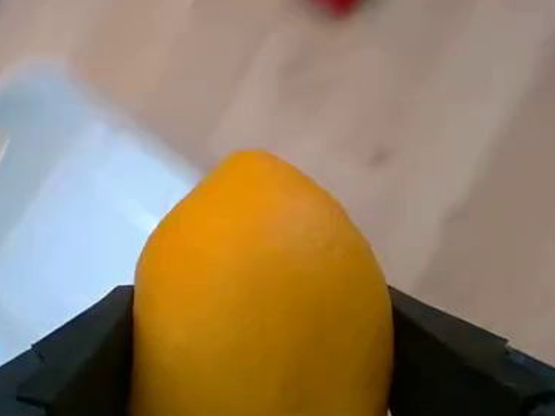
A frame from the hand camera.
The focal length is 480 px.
When the orange-yellow fruit at column 261, row 332 and the white basket at column 14, row 244 are compared by distance to the camera, the closer is the orange-yellow fruit.
When the spot at pixel column 337, row 394 and the spot at pixel column 101, row 271 are compared by distance to the camera, the closer is the spot at pixel column 337, row 394.
When the spot at pixel column 316, row 42 and the spot at pixel column 347, row 394 are compared by distance to the camera, the closer is the spot at pixel column 347, row 394.
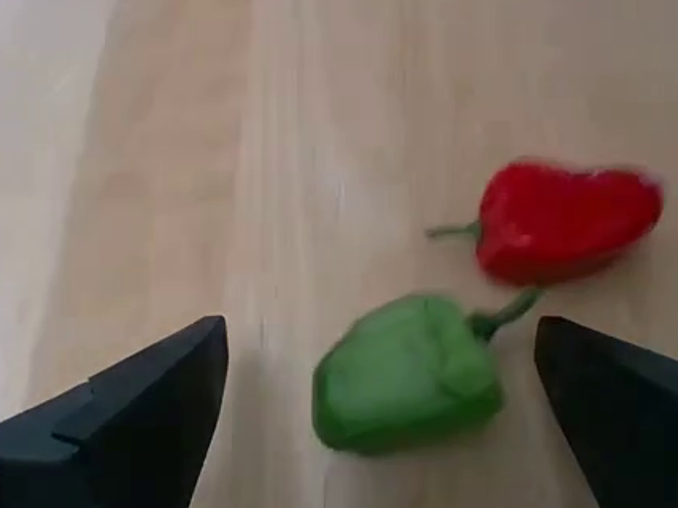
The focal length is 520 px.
When the red pepper at column 564, row 219 and the spot at pixel column 589, row 7 are compared by distance to the camera, the closer is the red pepper at column 564, row 219.
When the spot at pixel column 53, row 267 and the spot at pixel column 454, row 367 are compared by distance to the camera, the closer is the spot at pixel column 454, row 367.
When the spot at pixel column 324, row 392 and the spot at pixel column 3, row 169 are compared by distance to the camera, the closer is the spot at pixel column 324, row 392.
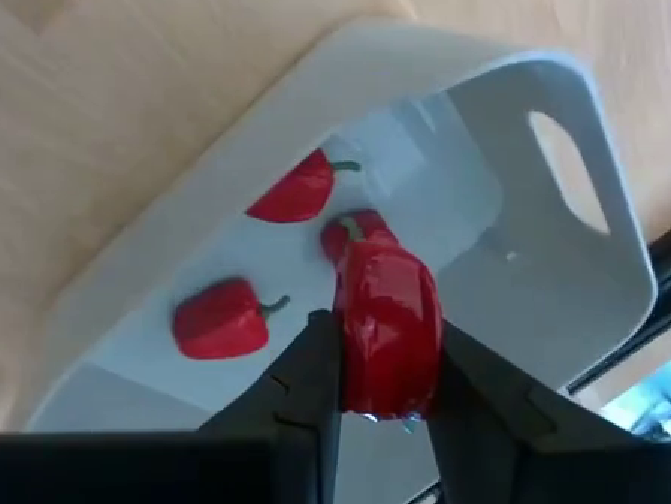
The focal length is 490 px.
When the light grey basket at column 567, row 302 and the spot at pixel column 486, row 409 are compared by distance to the camera, the closer is the spot at pixel column 486, row 409.
When the spot at pixel column 558, row 422 and the spot at pixel column 535, row 356 are compared by distance to the camera, the closer is the spot at pixel column 558, row 422.
When the spot at pixel column 558, row 97 and the spot at pixel column 658, row 130 are compared by distance to the camera, the closer is the spot at pixel column 558, row 97.
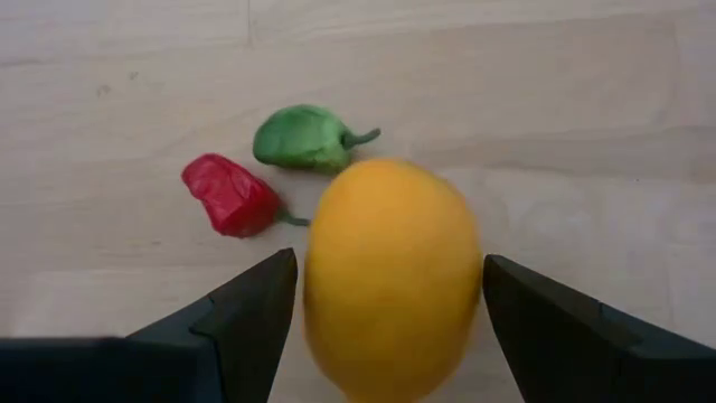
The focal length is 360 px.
When the round orange-yellow toy fruit at column 392, row 274 and the table at column 582, row 101 are compared by distance to the camera, the closer is the round orange-yellow toy fruit.
When the spot at pixel column 48, row 148 and the spot at pixel column 520, row 350 are compared by distance to the camera, the closer is the spot at pixel column 520, row 350.
